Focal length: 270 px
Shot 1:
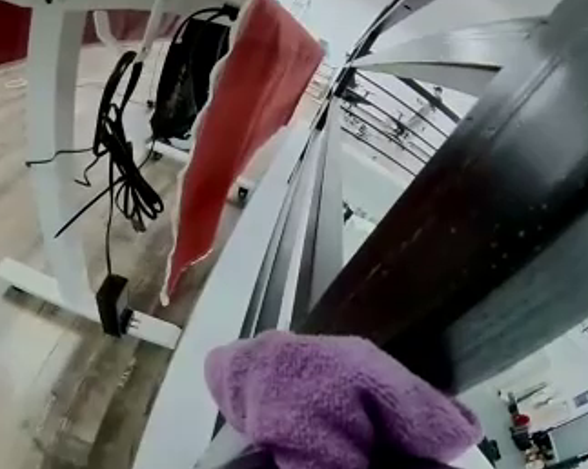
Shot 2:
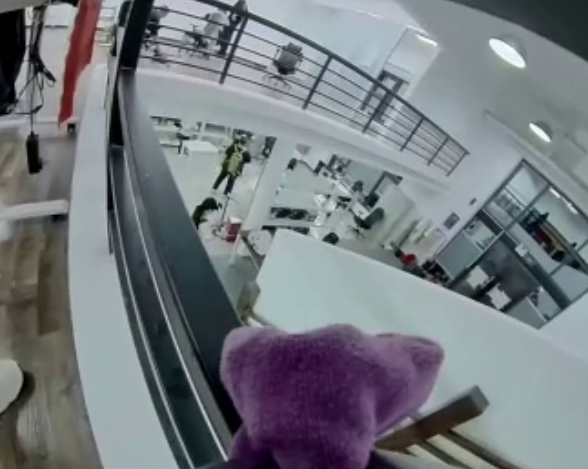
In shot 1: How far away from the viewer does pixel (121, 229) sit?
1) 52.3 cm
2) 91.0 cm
2

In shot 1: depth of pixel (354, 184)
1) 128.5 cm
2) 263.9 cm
2

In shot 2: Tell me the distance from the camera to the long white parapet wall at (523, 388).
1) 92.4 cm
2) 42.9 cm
1

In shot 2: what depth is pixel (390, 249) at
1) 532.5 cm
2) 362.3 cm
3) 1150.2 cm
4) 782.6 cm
4

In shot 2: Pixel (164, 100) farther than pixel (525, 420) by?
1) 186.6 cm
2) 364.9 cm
1

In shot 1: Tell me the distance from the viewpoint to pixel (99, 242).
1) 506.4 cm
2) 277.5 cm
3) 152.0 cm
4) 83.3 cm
4

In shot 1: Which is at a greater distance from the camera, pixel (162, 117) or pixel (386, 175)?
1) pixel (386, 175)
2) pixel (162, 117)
1

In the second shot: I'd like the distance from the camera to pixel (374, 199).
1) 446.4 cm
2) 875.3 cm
2

